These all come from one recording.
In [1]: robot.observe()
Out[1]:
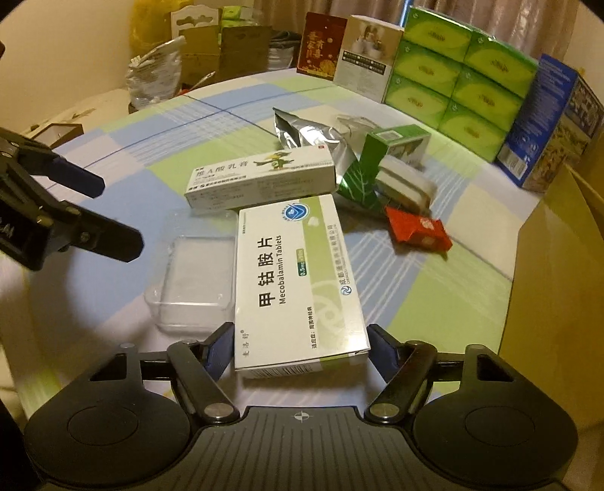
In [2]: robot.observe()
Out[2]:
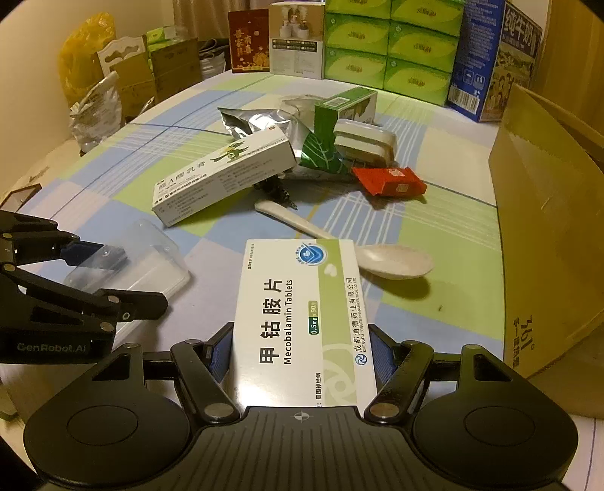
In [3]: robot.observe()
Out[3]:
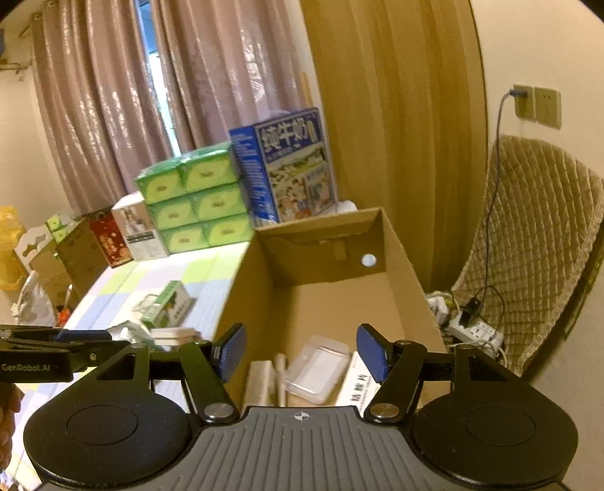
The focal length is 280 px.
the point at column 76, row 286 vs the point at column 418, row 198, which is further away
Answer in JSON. {"result": "point at column 76, row 286"}
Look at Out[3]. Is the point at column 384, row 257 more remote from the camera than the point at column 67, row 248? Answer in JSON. {"result": false}
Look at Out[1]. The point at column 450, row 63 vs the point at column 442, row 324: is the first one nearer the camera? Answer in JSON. {"result": false}
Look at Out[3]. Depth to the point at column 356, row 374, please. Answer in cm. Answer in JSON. {"result_cm": 31.1}
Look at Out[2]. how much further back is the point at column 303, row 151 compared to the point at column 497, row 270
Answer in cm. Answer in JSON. {"result_cm": 4.4}
